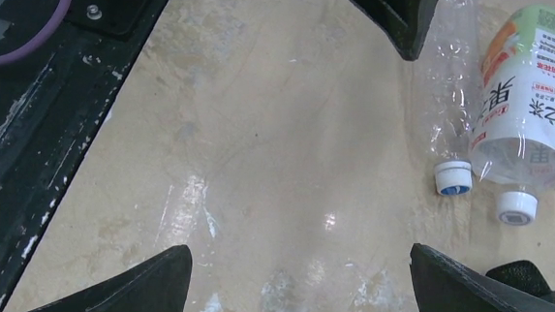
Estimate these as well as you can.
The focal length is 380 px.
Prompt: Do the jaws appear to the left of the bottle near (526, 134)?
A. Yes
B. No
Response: A. Yes

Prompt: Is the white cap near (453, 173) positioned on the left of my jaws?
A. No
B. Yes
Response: A. No

